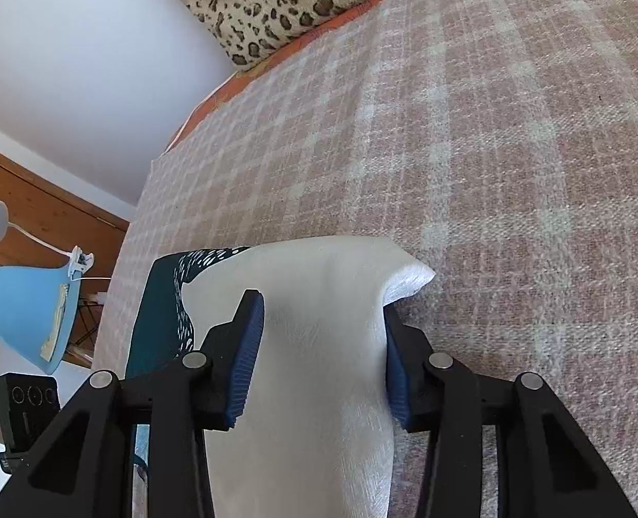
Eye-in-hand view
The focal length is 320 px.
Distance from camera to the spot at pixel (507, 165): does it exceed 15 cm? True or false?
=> False
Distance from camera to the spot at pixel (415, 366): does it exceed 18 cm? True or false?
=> False
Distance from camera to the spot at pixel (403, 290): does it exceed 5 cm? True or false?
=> True
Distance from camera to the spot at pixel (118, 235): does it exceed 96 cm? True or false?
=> True
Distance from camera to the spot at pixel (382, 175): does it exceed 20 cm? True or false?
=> False
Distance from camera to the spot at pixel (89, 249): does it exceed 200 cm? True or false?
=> False
